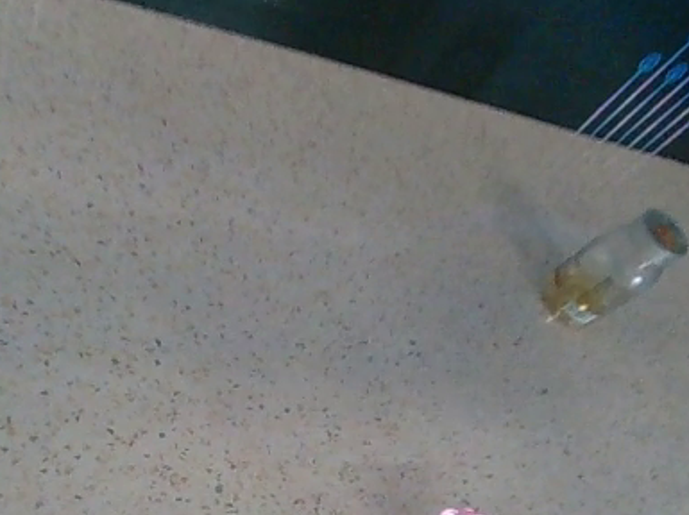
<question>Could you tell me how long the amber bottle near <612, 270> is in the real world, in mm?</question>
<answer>I'd guess 105 mm.</answer>
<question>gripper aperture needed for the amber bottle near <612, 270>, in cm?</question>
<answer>I'd estimate 4.9 cm.</answer>
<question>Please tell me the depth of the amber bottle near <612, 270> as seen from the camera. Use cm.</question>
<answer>The depth is 48.4 cm.</answer>
